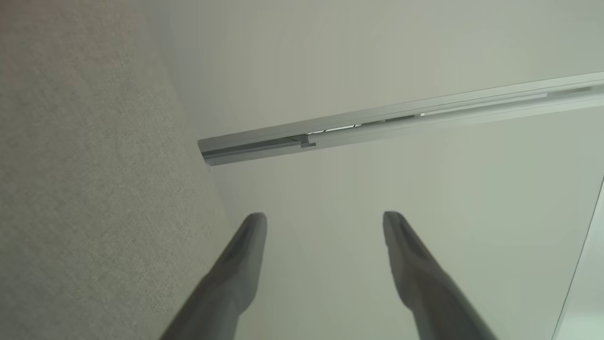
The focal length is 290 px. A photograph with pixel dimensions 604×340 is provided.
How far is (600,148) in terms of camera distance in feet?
2.11

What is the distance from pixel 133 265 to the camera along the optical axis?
21.7cm

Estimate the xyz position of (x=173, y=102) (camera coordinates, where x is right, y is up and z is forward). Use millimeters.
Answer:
(-143, 75, 348)

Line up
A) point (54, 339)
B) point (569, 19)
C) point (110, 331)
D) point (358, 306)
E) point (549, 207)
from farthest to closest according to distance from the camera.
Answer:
point (358, 306) > point (549, 207) > point (569, 19) > point (110, 331) > point (54, 339)

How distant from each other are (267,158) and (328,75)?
0.761 feet

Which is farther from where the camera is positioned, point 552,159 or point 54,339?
point 552,159

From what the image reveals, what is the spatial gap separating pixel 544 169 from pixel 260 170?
0.69m

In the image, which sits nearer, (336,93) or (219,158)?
(336,93)

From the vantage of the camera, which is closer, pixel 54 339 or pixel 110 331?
pixel 54 339

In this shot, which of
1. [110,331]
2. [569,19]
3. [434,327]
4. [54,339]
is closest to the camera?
[434,327]

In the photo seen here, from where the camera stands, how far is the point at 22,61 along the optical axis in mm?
165

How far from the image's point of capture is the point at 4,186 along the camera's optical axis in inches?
5.66

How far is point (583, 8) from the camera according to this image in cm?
52.1

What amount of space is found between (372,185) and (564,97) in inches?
18.04

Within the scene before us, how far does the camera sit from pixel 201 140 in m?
0.68

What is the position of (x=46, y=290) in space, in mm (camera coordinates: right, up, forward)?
(-128, -60, 153)

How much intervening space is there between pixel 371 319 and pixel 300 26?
2.827ft

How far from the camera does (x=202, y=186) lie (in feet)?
1.24

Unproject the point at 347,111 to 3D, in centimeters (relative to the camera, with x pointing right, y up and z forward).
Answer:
(9.8, 12.4, 63.7)

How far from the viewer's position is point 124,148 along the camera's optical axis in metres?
0.24

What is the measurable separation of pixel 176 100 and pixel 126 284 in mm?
220

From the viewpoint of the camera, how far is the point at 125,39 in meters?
0.27
